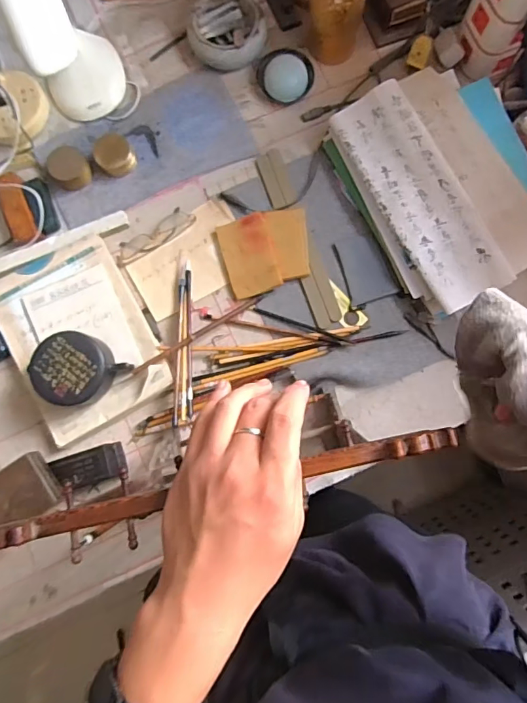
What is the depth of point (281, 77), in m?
0.706
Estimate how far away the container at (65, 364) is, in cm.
63.0
